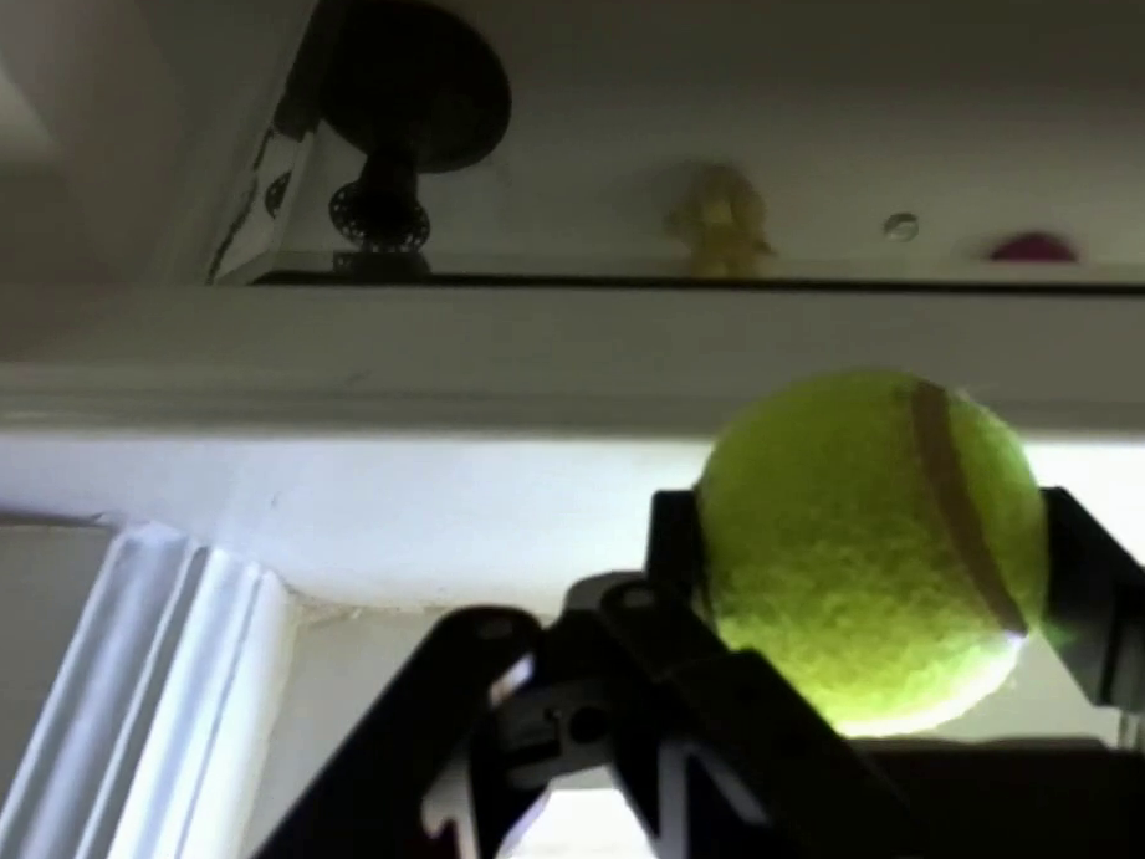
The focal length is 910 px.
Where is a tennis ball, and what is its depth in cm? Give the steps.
Pixel: (853, 612)
Edges: (703, 559), (1046, 548)
Size in pixels = √((1046 − 703)² + (559 − 548)²) = 343 px
Actual size ≈ 5.3 cm
Depth = focal length × actual size / size in pixels = 910 × 5.3 / 343 = 14.1 cm
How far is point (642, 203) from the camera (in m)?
0.511
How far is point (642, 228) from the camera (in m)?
0.527
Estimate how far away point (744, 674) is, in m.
0.098
